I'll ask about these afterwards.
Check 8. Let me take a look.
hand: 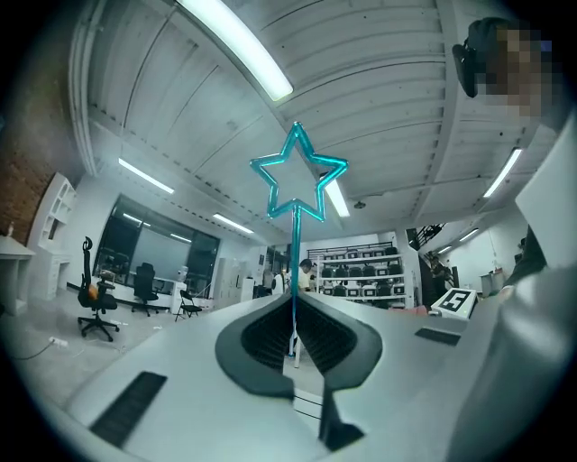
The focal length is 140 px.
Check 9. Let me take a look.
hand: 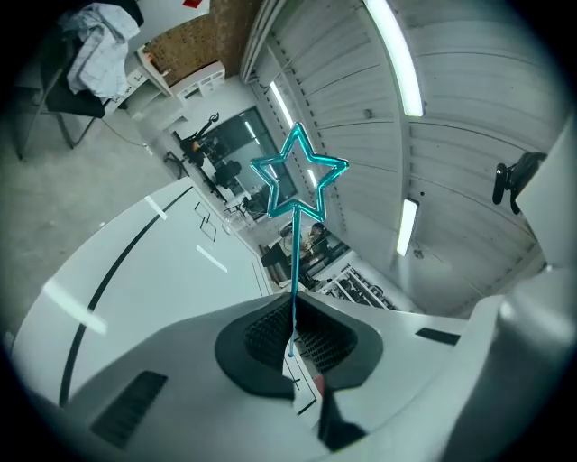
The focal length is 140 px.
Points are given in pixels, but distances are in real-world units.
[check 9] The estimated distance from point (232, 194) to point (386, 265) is 5.27 metres.
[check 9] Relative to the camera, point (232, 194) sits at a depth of 4.42 metres.
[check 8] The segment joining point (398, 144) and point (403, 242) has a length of 2.48 metres.
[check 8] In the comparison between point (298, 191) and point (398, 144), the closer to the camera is point (398, 144).
